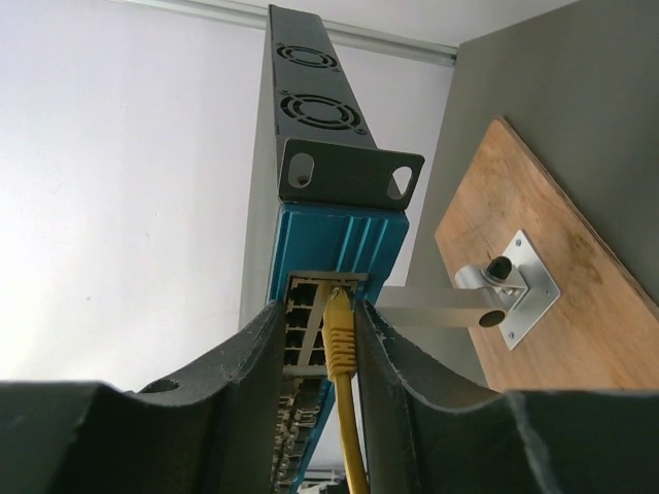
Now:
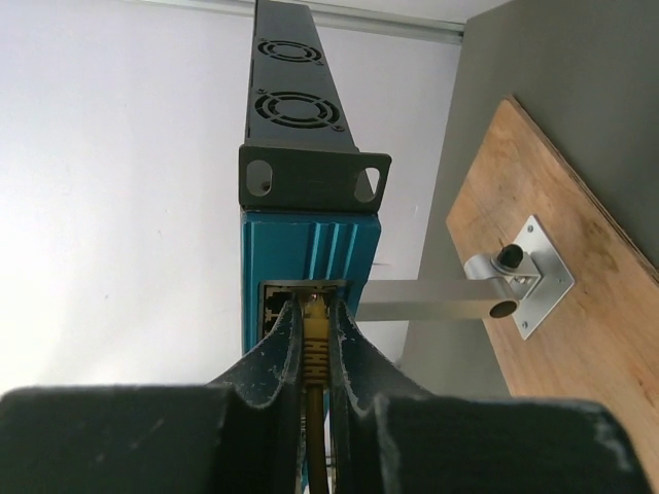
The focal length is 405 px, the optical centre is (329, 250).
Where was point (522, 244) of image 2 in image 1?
[511, 256]
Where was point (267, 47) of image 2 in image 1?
[285, 52]
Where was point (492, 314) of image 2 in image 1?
[481, 323]
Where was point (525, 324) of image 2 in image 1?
[511, 335]
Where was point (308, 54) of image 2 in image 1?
[324, 60]
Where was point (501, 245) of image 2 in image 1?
[490, 258]
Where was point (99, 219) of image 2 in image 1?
[86, 219]
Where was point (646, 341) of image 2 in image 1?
[627, 350]
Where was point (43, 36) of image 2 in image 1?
[40, 33]
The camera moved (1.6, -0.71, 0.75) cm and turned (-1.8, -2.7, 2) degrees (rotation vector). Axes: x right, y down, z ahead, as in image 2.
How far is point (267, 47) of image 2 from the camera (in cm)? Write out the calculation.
Match in image 1: (285, 52)
Lens distortion: small
Without the rotation = (285, 52) rotated by (1.8, 2.7, -2) degrees = (297, 38)
Disparity in x = 297 - 267 = 30 px
Pixels from centre = 297 - 329 = -32 px
Depth = (focal length × move right - pixels from centre × move ahead) / disparity = (405 × 1.6 - (-32) × 0.75) / 30 = (648 - (-24)) / 30 = 672 / 30 = 22.4 cm
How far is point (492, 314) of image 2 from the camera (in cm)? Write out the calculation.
Match in image 1: (481, 323)
Lens distortion: small
Without the rotation = (481, 323) rotated by (1.8, 2.7, -2) degrees = (505, 305)
Disparity in x = 505 - 492 = 13 px
Pixels from centre = 505 - 329 = 176 px
Depth = (focal length × move right - pixels from centre × move ahead) / disparity = (405 × 1.6 - 176 × 0.75) / 13 = (648 - 132) / 13 = 516 / 13 = 39.7 cm
